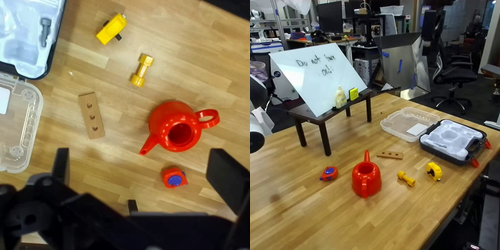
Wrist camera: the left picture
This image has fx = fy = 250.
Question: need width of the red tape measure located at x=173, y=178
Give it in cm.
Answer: approx. 5.5 centimeters

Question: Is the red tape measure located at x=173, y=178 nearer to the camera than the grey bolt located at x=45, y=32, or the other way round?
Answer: the grey bolt

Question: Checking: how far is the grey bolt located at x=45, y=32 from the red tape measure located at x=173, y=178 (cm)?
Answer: approx. 44.9 centimeters

